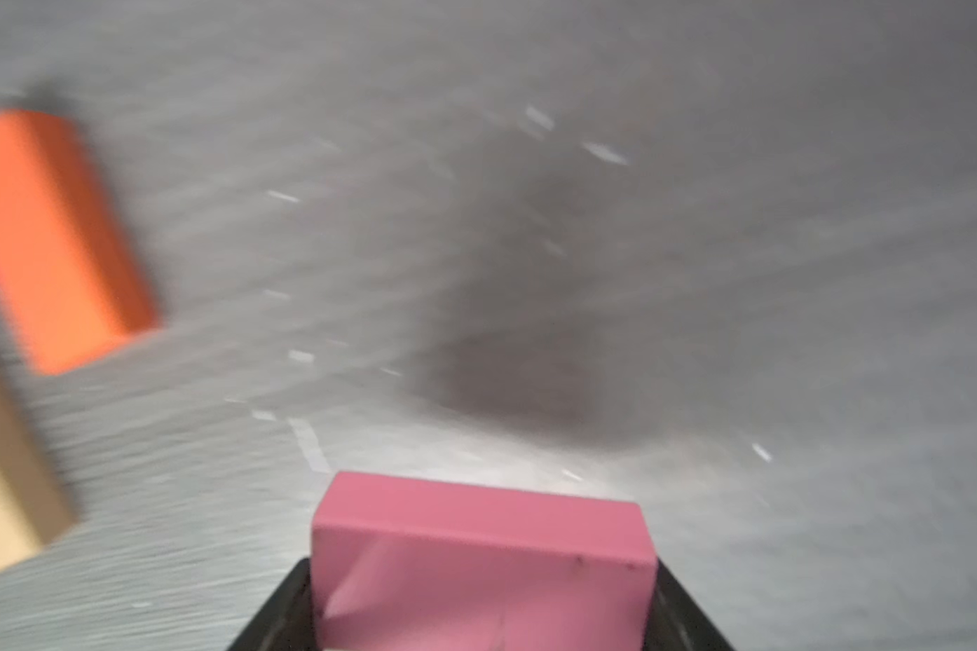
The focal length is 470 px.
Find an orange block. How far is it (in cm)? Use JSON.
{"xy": [12, 169], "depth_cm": 11.8}
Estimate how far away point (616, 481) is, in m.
0.12
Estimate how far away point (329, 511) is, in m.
0.08
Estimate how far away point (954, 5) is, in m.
0.10
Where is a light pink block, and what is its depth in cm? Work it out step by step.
Location: (470, 577)
Edge pixels: (311, 561), (651, 598)
Span in the image = √((651 − 311)² + (598 − 561)²) = 342 px
Actual span ≈ 5.8 cm
Distance from the camera = focal length × actual span / span in the image = 470 × 5.8 / 342 = 8.0 cm
